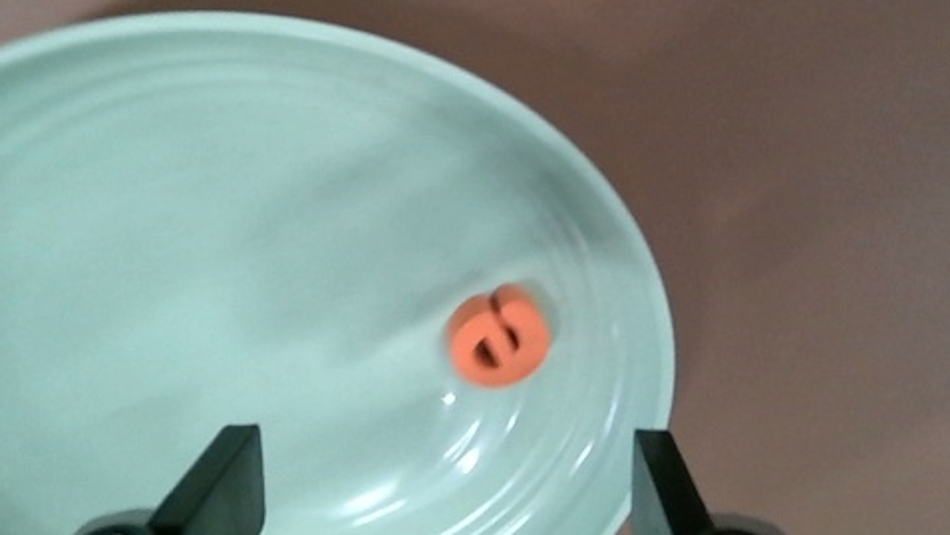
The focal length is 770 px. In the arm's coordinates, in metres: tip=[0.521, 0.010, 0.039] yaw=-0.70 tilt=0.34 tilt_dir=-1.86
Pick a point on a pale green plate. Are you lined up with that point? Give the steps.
Pale green plate: at (152, 233)
Spot straight below the gripper: (438, 346)
Gap right in the image ~ -0.063 m
Gap up in the image ~ 0.039 m
Image right, in the arm's axes = (cos(yaw), sin(yaw)) = (cos(-0.70), sin(-0.70)) = (0.765, -0.644)
Image up, in the arm's axes = (-sin(yaw), cos(yaw)) = (0.644, 0.765)
Move = gap right * image right + gap up * image up = -0.063 * (0.765, -0.644) + 0.039 * (0.644, 0.765) = (-0.023, 0.070) m
Target = tip + move = (0.521, 0.010) + (-0.023, 0.070) = (0.498, 0.080) m
Length of the move = sqrt((-0.023)**2 + 0.070**2) = 0.074 m
Lined up (within 0.02 m)? 0.074 >= 0.02, so no
